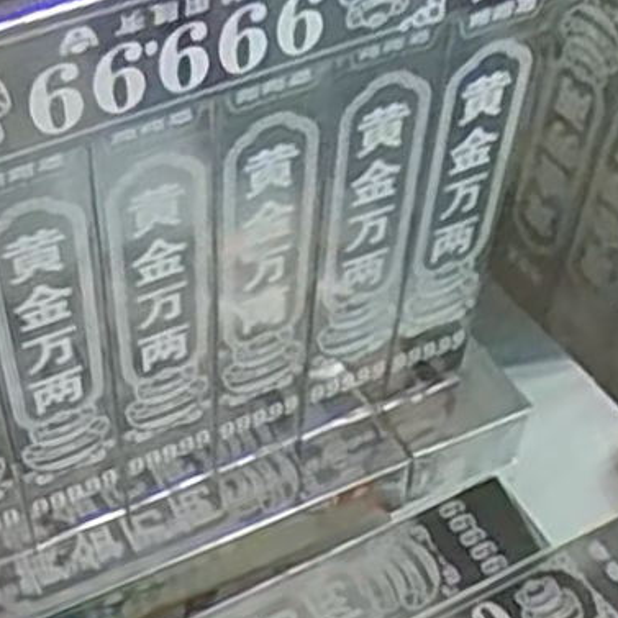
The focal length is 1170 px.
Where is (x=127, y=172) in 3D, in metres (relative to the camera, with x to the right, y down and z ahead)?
(-0.055, -0.041, 0.354)

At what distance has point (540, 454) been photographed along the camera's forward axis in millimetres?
807

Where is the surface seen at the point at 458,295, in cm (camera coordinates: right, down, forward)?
(6.1, -0.5, 49.3)

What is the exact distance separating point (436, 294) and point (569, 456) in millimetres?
369

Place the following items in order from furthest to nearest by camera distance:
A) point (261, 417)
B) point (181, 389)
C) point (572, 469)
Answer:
point (572, 469) > point (261, 417) > point (181, 389)

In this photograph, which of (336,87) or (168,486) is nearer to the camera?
(336,87)

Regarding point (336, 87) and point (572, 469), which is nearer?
point (336, 87)

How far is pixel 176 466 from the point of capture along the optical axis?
1.583 ft

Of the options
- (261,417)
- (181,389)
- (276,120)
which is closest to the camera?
(276,120)

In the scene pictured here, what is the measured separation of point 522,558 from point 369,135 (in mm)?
192

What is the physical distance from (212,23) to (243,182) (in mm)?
99

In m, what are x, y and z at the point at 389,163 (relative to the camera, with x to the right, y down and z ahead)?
(0.028, -0.051, 0.417)

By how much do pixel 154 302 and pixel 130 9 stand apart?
5.67 inches

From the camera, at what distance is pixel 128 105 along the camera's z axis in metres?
0.295

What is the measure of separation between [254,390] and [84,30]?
0.722 ft

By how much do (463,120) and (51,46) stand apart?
0.187 metres

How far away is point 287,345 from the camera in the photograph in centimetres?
46.0

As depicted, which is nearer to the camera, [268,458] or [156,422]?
[156,422]

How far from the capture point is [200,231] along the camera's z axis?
0.393 meters

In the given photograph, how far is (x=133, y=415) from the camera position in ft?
1.446

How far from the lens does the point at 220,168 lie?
0.376 m

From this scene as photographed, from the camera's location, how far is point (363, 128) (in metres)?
0.398

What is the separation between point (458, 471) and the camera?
1.784 feet
